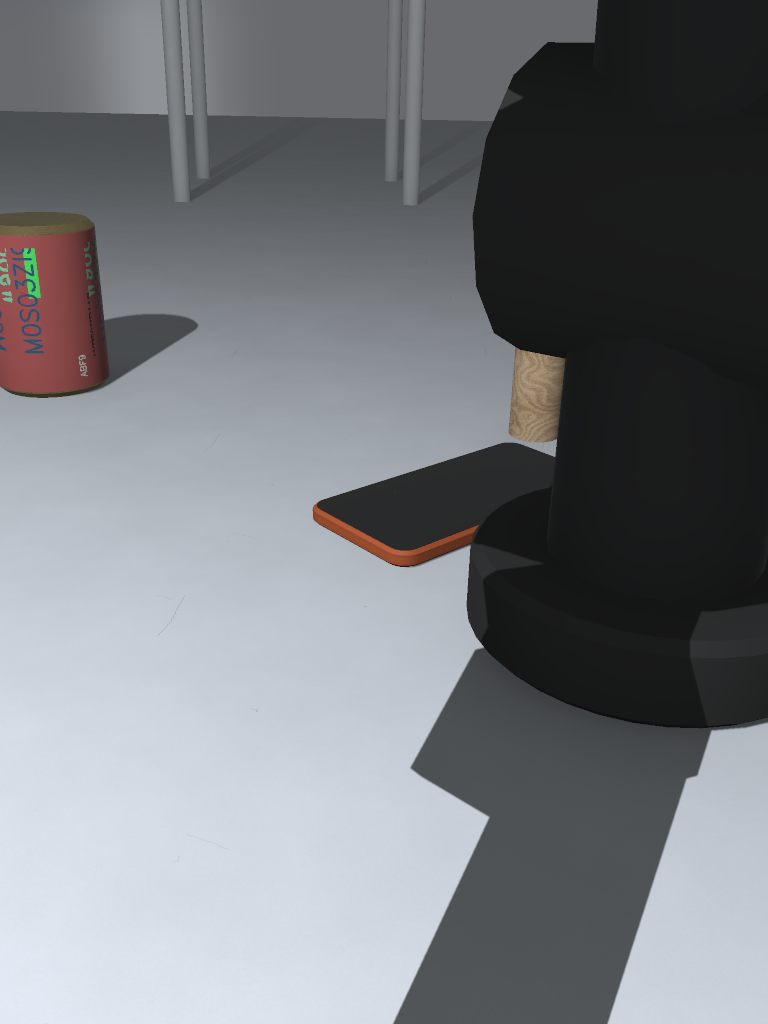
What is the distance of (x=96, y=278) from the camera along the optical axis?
0.629m

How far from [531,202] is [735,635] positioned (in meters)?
0.155

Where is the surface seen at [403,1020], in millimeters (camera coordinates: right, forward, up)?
(5, 222, -119)

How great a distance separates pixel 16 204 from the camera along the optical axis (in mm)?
1495

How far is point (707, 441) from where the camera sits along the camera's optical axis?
309 millimetres

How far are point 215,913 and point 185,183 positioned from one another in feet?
4.865

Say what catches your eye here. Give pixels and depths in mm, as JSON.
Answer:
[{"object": "can", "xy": [50, 306], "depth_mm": 605}]

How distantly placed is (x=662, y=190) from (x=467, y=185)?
172.3cm

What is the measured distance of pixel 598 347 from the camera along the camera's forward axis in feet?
1.035

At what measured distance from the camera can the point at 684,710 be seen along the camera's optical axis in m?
0.317

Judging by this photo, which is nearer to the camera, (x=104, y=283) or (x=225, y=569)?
(x=225, y=569)

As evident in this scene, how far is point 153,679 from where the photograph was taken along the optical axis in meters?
0.344

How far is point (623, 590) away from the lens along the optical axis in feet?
1.107

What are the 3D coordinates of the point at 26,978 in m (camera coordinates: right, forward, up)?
(-0.086, 0.230, -0.113)

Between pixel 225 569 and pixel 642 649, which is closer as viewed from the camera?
pixel 642 649

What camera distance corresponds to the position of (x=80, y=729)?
317 mm

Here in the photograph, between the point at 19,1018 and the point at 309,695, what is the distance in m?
0.140

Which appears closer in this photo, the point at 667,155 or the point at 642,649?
the point at 667,155
